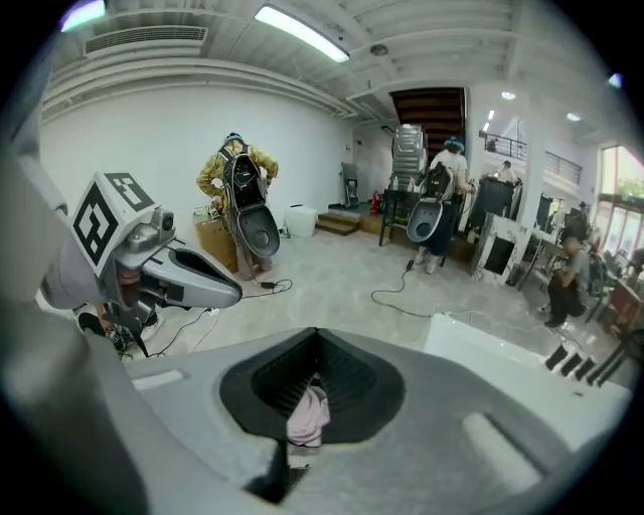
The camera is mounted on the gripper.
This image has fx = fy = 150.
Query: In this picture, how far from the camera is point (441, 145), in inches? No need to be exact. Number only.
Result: 91
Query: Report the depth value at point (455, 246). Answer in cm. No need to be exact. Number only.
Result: 184
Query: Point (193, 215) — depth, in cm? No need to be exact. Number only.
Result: 164
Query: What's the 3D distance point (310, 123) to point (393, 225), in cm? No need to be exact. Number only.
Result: 248
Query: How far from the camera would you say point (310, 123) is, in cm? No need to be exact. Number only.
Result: 240
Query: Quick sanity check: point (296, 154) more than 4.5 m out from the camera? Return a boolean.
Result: False
